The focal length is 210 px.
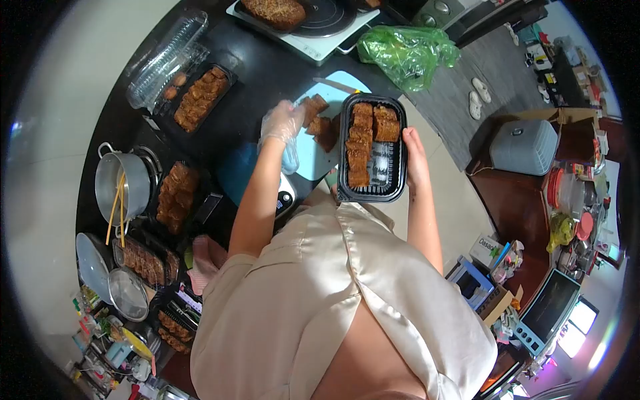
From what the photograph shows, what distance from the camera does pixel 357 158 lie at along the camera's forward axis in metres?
0.38

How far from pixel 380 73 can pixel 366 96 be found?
0.20 metres

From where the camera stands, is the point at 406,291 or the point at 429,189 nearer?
the point at 406,291

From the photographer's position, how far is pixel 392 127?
1.181 ft

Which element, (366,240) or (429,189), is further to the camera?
(429,189)

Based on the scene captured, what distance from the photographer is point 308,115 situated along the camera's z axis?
1.492 feet

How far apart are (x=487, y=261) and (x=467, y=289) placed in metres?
0.56

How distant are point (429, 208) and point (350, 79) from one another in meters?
0.37

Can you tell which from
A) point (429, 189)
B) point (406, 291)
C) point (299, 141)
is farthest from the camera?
point (299, 141)

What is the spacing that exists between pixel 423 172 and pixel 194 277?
70.2 cm

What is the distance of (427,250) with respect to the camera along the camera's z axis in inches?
14.88

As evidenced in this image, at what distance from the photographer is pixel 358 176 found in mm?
398

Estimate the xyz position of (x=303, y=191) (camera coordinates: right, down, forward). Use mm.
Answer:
(-39, -35, 523)

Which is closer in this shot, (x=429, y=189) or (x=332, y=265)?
(x=332, y=265)

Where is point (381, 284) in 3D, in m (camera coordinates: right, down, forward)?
(0.072, 0.093, 0.219)

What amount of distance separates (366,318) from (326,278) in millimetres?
65

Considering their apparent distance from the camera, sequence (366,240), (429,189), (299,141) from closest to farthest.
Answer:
1. (366,240)
2. (429,189)
3. (299,141)

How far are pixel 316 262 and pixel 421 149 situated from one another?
0.31m

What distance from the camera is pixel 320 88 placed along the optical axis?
1.517 ft

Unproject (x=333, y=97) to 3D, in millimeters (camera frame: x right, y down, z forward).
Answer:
(36, -271, 468)

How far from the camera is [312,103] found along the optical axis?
0.45 metres

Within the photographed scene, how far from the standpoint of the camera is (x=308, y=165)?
0.51m

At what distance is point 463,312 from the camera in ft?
0.55
